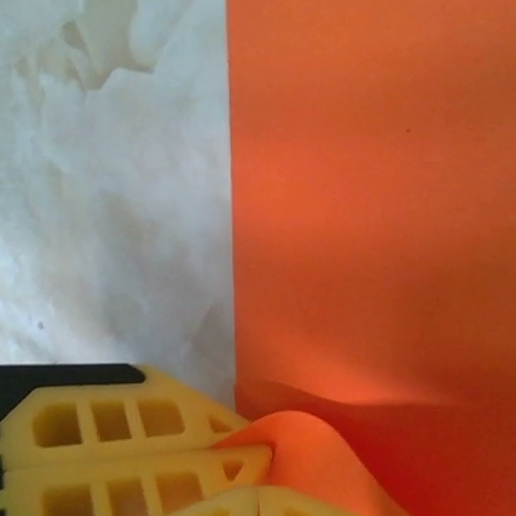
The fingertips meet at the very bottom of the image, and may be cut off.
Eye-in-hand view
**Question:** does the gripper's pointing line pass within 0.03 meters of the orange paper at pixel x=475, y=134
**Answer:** no

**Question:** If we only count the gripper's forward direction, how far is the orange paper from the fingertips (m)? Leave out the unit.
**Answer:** 0.022

